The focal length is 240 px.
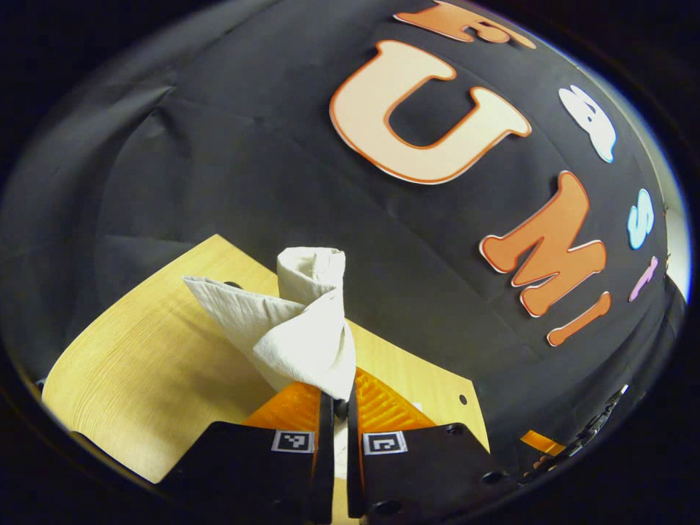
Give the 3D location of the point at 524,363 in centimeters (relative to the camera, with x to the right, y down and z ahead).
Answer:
(57.6, 36.6, 53.2)

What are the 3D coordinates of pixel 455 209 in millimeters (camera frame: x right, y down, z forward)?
(213, -121, 427)

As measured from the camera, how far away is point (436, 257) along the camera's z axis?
1.629 feet

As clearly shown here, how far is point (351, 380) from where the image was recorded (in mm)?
108

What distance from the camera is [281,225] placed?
0.548 m

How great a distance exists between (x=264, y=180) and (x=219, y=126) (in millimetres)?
186

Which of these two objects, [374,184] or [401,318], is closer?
[374,184]

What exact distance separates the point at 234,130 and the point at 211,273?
15.24 inches

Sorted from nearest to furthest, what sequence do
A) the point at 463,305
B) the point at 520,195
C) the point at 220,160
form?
1. the point at 520,195
2. the point at 220,160
3. the point at 463,305

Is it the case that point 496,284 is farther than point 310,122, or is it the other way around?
point 496,284

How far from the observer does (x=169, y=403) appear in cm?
20.3

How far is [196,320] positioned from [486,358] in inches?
32.05

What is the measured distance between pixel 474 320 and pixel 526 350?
246 mm

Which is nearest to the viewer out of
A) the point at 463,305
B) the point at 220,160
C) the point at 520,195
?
the point at 520,195

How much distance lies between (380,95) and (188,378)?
663mm

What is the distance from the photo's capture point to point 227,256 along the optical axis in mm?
586

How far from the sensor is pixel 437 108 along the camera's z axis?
32.6 cm

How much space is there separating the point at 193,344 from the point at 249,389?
0.445 ft

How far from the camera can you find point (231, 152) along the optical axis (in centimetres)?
42.6

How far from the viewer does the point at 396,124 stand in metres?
0.364

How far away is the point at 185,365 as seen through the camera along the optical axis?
0.280 metres

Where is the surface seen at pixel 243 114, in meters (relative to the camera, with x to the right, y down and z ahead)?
(-0.221, -0.359, 0.362)

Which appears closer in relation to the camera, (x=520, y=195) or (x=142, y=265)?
(x=520, y=195)
